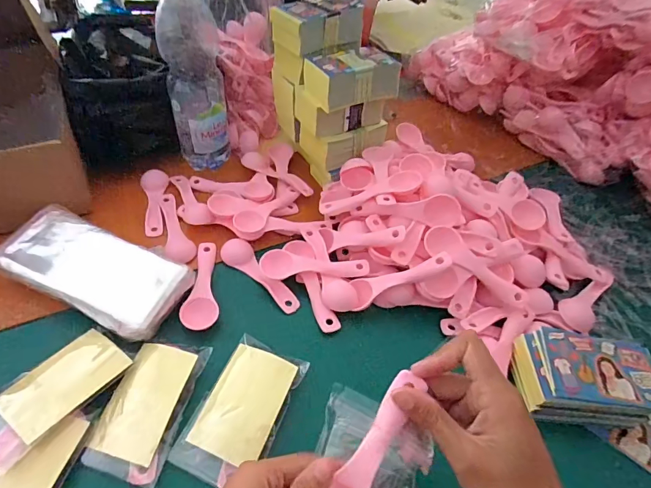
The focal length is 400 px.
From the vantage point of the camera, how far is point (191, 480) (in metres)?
0.294

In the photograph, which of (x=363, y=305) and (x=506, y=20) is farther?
(x=506, y=20)

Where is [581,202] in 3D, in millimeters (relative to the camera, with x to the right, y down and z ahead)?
(348, -58, 591)

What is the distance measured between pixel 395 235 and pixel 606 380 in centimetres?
20.9

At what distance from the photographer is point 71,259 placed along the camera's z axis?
377 millimetres

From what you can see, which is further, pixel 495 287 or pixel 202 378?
pixel 495 287

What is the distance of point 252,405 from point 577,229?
0.445 metres

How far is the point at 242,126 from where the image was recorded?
557mm

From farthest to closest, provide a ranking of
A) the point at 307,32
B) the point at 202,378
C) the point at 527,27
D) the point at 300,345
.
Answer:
the point at 527,27 > the point at 307,32 > the point at 300,345 > the point at 202,378

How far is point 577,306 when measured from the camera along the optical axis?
44.1 cm

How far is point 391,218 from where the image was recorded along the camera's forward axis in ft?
1.491

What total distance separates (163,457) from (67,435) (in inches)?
3.00

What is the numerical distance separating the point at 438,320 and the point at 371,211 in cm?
13.2

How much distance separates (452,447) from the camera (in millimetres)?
237

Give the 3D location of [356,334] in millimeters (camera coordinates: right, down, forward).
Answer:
(29, 89, 405)

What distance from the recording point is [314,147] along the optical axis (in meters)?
0.497

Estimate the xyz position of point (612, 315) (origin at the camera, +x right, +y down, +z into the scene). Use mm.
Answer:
(294, 74, 449)

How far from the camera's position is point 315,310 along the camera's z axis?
40.9 cm

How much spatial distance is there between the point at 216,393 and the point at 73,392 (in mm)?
113

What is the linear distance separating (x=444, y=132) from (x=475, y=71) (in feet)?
0.327

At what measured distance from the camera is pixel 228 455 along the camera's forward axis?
304 millimetres

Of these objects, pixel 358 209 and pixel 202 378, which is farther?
pixel 358 209

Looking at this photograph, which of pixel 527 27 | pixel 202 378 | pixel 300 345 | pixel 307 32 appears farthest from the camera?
pixel 527 27
